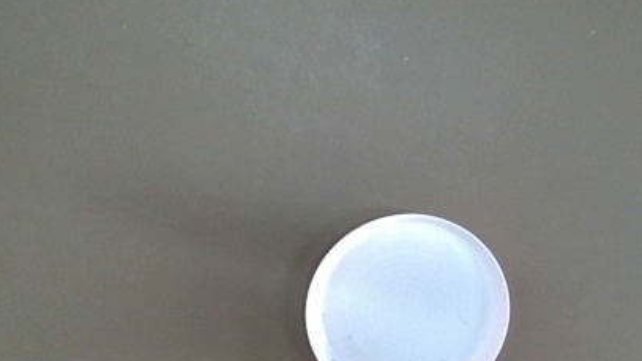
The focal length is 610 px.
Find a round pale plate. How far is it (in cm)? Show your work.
Location: (409, 295)
Edges: (306, 312), (508, 312)
Size in the image = 508 - 306 = 202 px
Actual size ≈ 18.4 cm
Depth = focal length × actual size / size in the image = 610 × 18.4 / 202 = 55.6 cm
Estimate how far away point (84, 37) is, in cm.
51.9
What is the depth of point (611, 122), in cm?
53.3
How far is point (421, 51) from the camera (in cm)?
52.1
